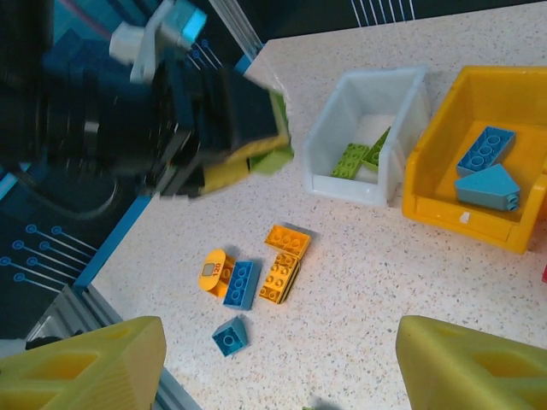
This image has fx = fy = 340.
Question: Would a 0.6 meters advance of the gripper leave its fingertips short of the spot where they're even with the small blue brick seen at 494,143?
Answer: no

Question: Is the end effector positioned to the left of the small blue brick seen at 494,143?
Answer: yes

Question: Express, in the camera's frame, the shift needed to bring the orange-yellow container seen at 502,97 to the location of the small blue brick seen at 494,143: left/right, up/down, forward/back. Measure in metres. Count right and down and forward as positive.
Answer: (-0.003, 0.049, 0.009)

